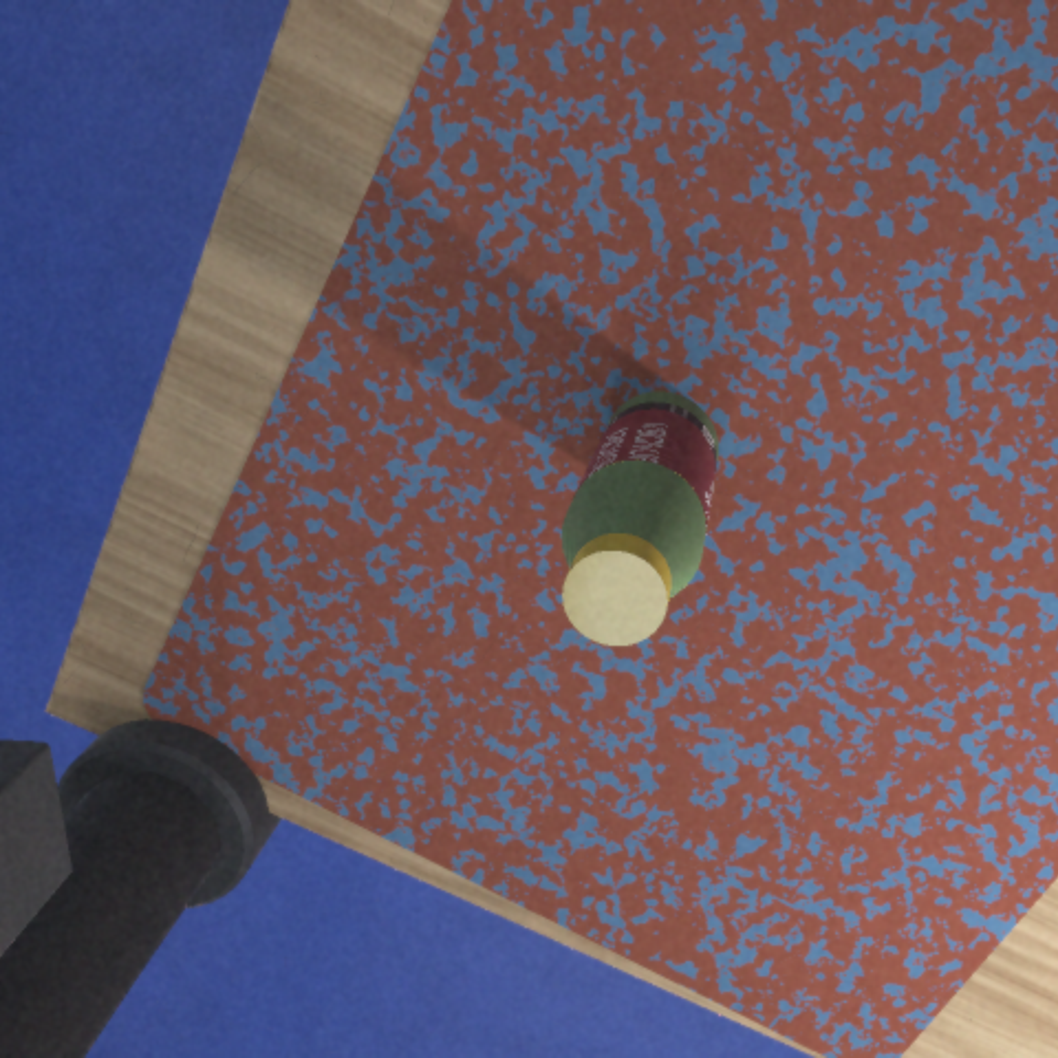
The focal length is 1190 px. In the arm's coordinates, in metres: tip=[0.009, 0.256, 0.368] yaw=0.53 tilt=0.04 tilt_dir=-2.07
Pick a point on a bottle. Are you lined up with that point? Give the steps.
Bottle: pixel (640, 519)
Going straight down, the gripper lands at: (734, 263)
Gap right in the image ≈ -0.021 m
Gap up in the image ≈ -0.057 m
Image right, in the arm's axes = (cos(yaw), sin(yaw)) = (cos(0.53), sin(0.53)) = (0.863, 0.506)
Image up, in the arm's axes = (-sin(yaw), cos(yaw)) = (-0.506, 0.863)
Move = gap right * image right + gap up * image up = -0.021 * (0.863, 0.506) + (-0.057) * (-0.506, 0.863) = (0.011, -0.060) m
Target = tip + move = (0.009, 0.256) + (0.011, -0.060) = (0.020, 0.196) m
Length of the move = sqrt(0.011^2 + (-0.060)^2) = 0.061 m
Lined up (within 0.02 m)? 0.061 >= 0.02, so no
